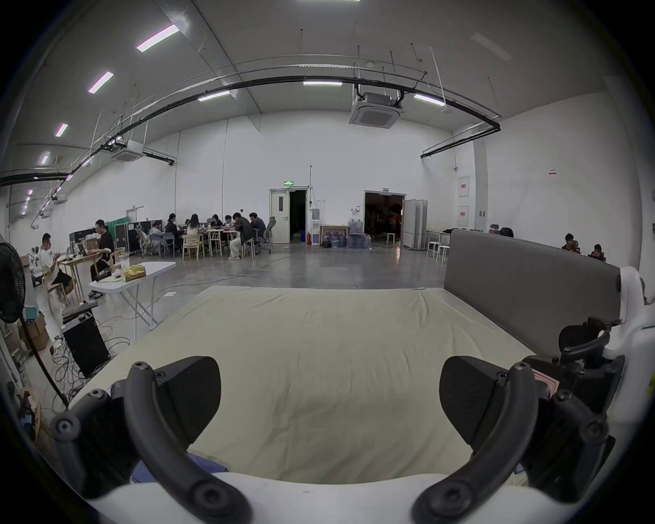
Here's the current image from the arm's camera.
### I need to know: is the spot at (x=262, y=175) nearer the camera than the spot at (x=207, y=311) is?
A. Yes
B. No
B

### Identify the one closer to the camera: the spot at (x=313, y=270) or the spot at (x=366, y=211).
A. the spot at (x=366, y=211)
B. the spot at (x=313, y=270)
B

### Judging from the image, how far is the spot at (x=366, y=211) from the spot at (x=330, y=173)?
A. 3.02 metres
B. 1.46 metres
C. 2.10 metres
D. 4.35 metres
C

### Range to the spot at (x=245, y=281)?
A. 4.61 metres
B. 2.18 metres
C. 3.17 metres
D. 1.50 metres
C

### Estimate the distance that separates the spot at (x=262, y=175) and the spot at (x=308, y=227).
A. 2.65 metres
B. 5.32 metres
C. 1.32 metres
A

